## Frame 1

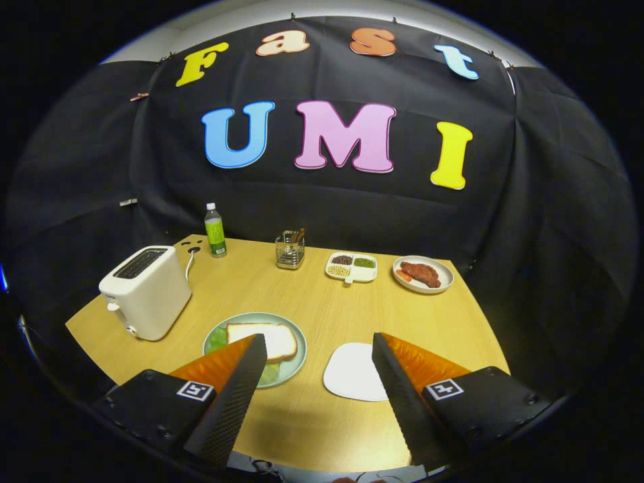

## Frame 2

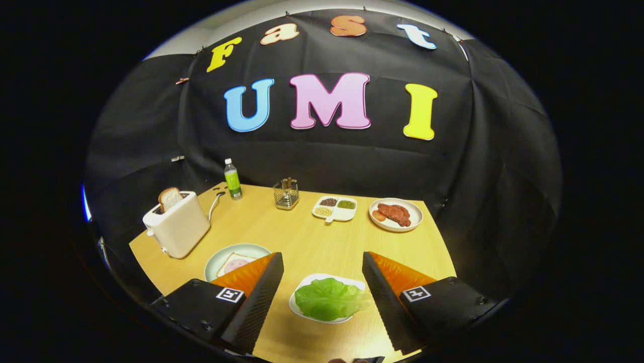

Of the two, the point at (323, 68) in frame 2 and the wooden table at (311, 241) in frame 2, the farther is the point at (323, 68) in frame 2.
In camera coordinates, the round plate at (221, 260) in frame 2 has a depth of 33.1 centimetres.
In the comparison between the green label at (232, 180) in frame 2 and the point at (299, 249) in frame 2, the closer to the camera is the point at (299, 249) in frame 2.
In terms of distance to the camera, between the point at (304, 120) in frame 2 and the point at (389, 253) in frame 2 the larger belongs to the point at (304, 120) in frame 2.
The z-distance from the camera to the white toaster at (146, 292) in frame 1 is 30.6 centimetres.
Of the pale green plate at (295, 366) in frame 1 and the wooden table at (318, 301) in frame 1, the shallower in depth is the pale green plate.
